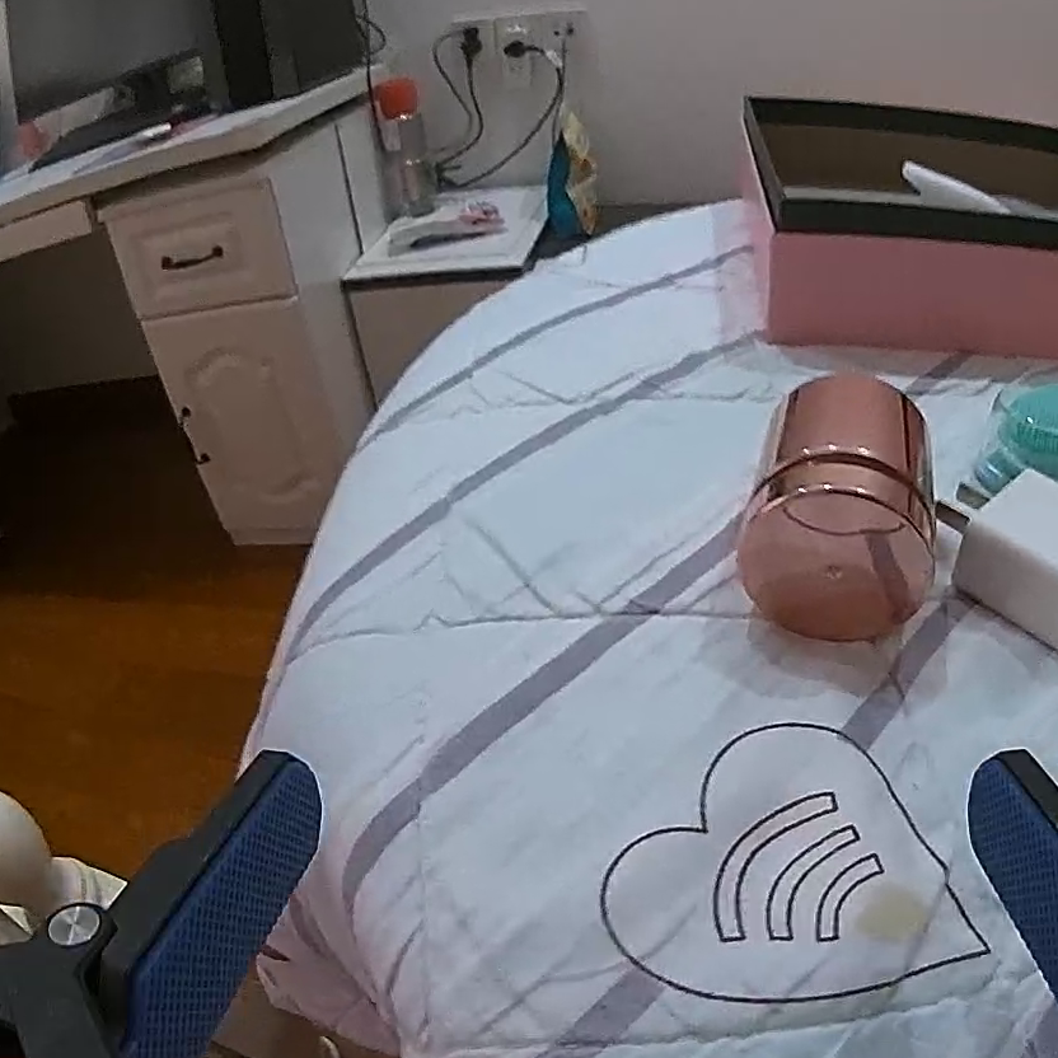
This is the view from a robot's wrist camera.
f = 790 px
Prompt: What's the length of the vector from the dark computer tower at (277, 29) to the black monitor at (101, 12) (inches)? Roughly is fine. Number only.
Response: 20

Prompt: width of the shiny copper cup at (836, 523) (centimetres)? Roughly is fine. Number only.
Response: 4

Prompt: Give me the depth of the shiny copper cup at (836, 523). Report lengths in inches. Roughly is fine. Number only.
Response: 6

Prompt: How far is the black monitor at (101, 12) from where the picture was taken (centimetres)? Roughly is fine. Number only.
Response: 95

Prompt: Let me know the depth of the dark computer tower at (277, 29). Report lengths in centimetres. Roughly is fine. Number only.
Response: 90

